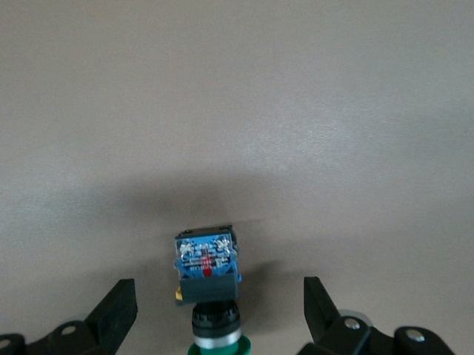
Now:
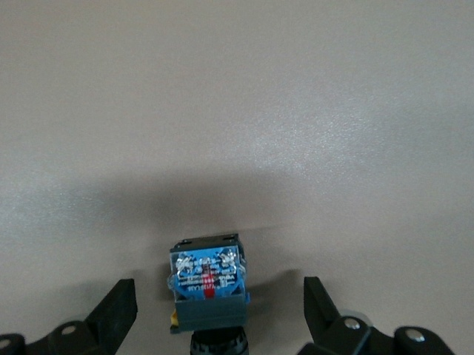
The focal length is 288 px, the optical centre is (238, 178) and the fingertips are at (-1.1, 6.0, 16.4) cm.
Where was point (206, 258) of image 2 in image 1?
[205, 244]
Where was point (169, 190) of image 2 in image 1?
[174, 188]
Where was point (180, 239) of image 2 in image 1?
[183, 229]
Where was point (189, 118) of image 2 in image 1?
[190, 127]
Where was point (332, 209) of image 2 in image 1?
[312, 204]
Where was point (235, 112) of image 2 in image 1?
[229, 122]
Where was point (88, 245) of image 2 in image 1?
[105, 234]
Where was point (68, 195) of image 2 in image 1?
[88, 193]
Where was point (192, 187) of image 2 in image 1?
[193, 186]
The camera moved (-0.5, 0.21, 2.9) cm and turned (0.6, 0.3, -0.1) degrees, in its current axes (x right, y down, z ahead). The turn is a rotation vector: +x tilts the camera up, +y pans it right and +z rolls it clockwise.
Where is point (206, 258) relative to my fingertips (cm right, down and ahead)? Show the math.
In image 1: (205, 244)
Lens distortion: small
With the camera's turn undone = (205, 244) rotated by (-0.6, -0.3, 0.1) degrees = (203, 247)
Shift in y = 247 − 258 = -11 px
Pixels from centre = 247 − 178 = 69 px
Depth = (focal length × move down − pixels from centre × move ahead) / shift = (288 × 0.21 − 69 × 2.9) / (-11) = (60.48 − 200.1) / (-11) = -139.62 / (-11) = 12.7 cm
Right of the camera = (x − centre x) × depth / focal length = (206 − 238) × 12.7 / 288 = -1.4 cm
Down from the camera = (y − centre y) × depth / focal length = (258 − 178) × 12.7 / 288 = 3.5 cm
Offset = (right, down, depth) − fingertips = (-1.4, 3.5, 12.7) − (-1.1, 6.0, 16.4) = (-0.3, -2.5, -3.7) cm
If I closed now, would that point be between the fingertips? no
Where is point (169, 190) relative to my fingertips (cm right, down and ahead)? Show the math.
In image 1: (174, 188)
Lens distortion: small
With the camera's turn undone = (174, 188) rotated by (-0.6, -0.3, 0.1) degrees = (172, 191)
Shift in x = 172 − 169 = 3 px, too small to triangulate
Depth by eye ≈ 16.0 cm
Right of the camera = (x − centre x) × depth / focal length = (169 − 238) × 16.0 / 288 = -3.8 cm
Down from the camera = (y − centre y) × depth / focal length = (190 − 178) × 16.0 / 288 = 0.7 cm
Offset = (right, down, depth) − fingertips = (-3.8, 0.7, 16.0) − (-1.1, 6.0, 16.4) = (-2.7, -5.3, -0.4) cm
If I closed now, would that point be between the fingertips? no
